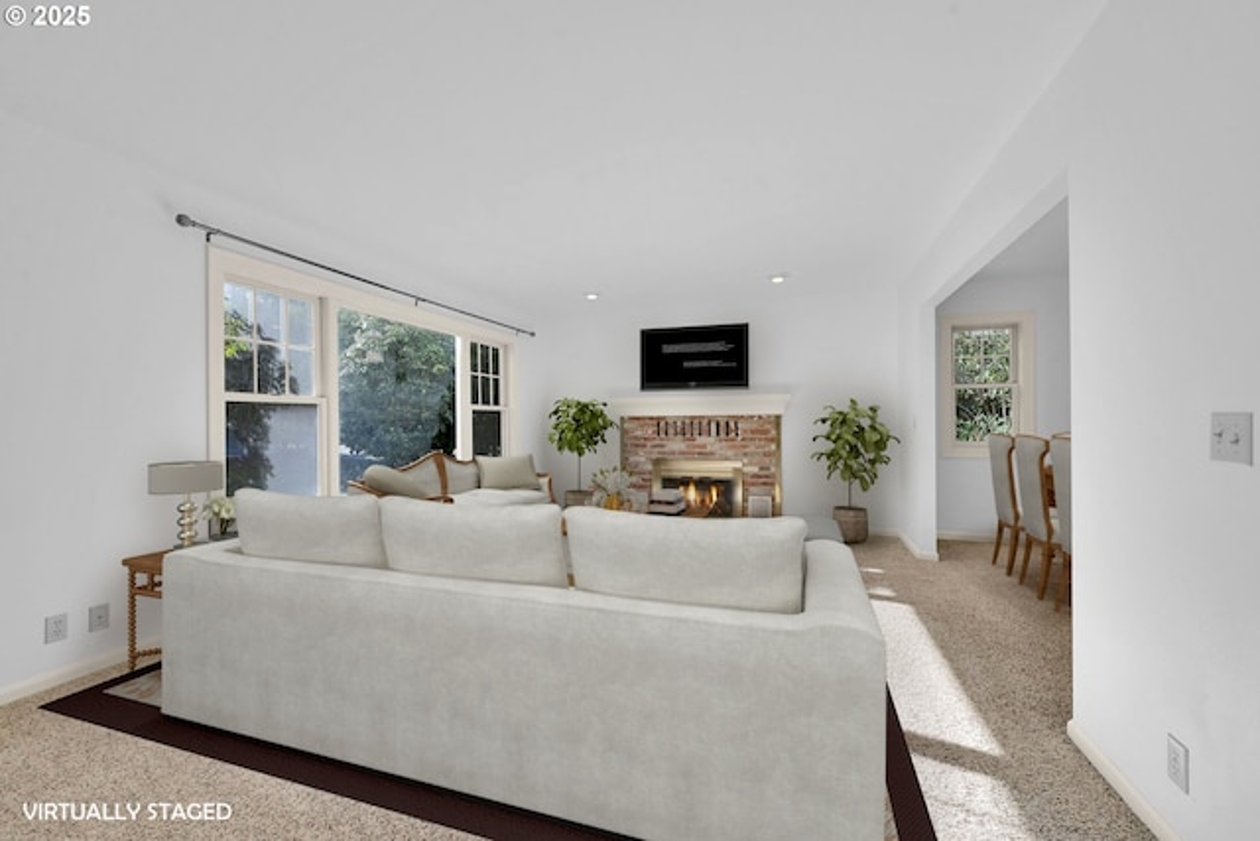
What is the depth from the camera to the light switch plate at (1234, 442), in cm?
131.1
